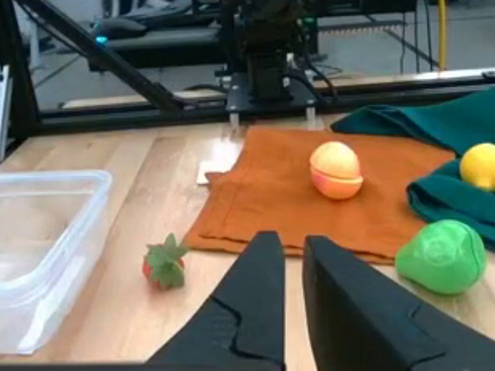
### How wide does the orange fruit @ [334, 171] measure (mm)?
47 mm

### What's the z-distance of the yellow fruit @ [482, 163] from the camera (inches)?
18.9 in

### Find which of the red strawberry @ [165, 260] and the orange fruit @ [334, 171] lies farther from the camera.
the orange fruit

